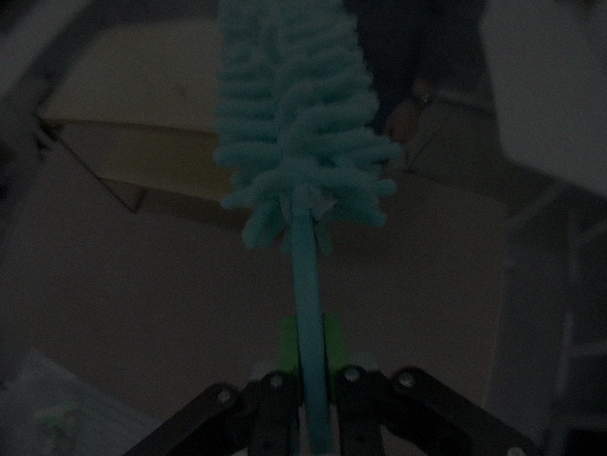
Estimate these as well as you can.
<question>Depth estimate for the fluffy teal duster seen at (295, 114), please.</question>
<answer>13.6 cm.</answer>
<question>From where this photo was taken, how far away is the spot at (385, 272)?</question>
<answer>61.2 cm.</answer>
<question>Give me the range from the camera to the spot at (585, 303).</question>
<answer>126.8 cm.</answer>
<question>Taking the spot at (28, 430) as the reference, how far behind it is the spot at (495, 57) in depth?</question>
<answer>27.1 cm.</answer>
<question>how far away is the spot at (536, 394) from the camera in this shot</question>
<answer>120.1 cm.</answer>
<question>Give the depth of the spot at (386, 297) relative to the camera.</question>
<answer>59.7 cm.</answer>
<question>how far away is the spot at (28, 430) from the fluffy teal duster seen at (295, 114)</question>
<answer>86.3 cm.</answer>
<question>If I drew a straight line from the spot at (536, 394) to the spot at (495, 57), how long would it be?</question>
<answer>140.4 cm.</answer>
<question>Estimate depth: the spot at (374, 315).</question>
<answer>59.1 cm.</answer>
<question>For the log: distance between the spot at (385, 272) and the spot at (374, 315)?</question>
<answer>8.2 cm.</answer>
